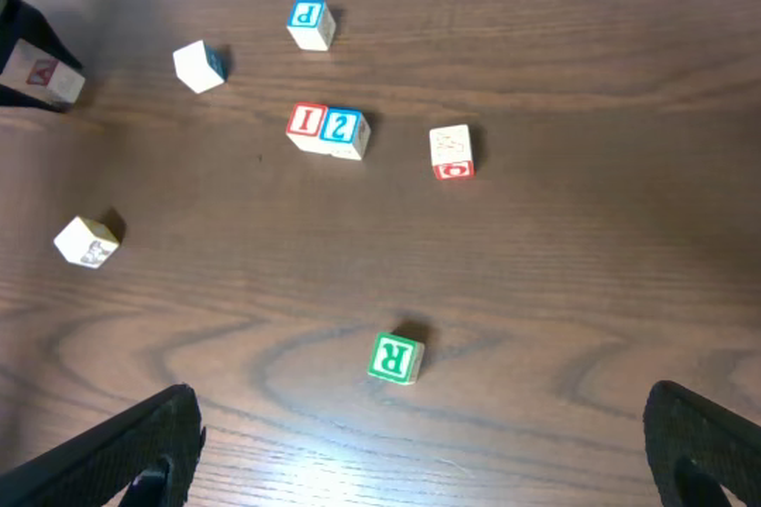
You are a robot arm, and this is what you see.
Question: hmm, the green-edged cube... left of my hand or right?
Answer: Left.

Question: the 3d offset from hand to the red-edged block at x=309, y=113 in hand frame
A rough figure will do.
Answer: Left by 9 cm, up by 2 cm, forward by 32 cm.

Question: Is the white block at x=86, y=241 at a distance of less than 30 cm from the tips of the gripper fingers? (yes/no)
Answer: No.

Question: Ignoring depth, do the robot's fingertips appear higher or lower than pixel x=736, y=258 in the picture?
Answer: Lower.

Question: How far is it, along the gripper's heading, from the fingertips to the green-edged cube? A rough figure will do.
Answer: 18 cm.

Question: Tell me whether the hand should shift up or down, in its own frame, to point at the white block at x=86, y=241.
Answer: Down.

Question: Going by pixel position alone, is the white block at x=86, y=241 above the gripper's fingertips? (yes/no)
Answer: Yes.

